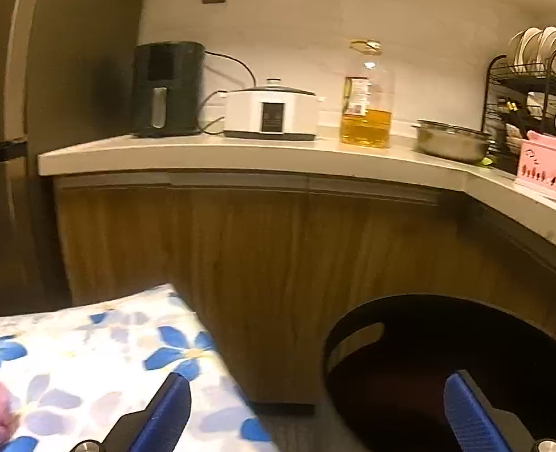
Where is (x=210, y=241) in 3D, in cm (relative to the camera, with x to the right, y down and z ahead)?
(-14.8, 3.2, 76.6)

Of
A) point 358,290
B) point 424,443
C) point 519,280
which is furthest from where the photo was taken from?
point 358,290

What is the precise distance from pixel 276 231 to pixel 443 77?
932mm

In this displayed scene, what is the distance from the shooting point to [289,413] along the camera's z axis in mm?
939

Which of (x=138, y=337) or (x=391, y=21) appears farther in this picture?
(x=391, y=21)

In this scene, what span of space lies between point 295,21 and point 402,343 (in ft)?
3.84

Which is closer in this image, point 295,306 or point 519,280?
point 519,280

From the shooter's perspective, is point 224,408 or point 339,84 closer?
point 224,408

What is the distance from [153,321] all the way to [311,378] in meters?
0.63

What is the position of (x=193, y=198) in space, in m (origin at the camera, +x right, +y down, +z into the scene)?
(-0.179, -0.062, 0.740)

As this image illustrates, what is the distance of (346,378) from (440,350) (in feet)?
0.34

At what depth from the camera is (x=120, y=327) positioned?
37.3cm

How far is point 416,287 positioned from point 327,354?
63.6cm

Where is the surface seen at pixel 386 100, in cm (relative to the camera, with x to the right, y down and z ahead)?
(31.4, -39.1, 99.3)

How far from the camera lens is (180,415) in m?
0.10

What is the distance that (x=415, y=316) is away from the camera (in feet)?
0.98

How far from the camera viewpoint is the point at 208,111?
1.16 metres

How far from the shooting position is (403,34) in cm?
110.7

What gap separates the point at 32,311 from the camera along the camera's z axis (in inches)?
26.91

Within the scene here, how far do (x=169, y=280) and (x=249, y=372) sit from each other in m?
0.33

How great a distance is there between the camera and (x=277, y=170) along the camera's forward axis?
704 millimetres

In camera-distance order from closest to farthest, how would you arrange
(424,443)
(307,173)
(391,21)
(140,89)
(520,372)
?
(520,372), (424,443), (307,173), (140,89), (391,21)

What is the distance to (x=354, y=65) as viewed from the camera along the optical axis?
97.2 cm
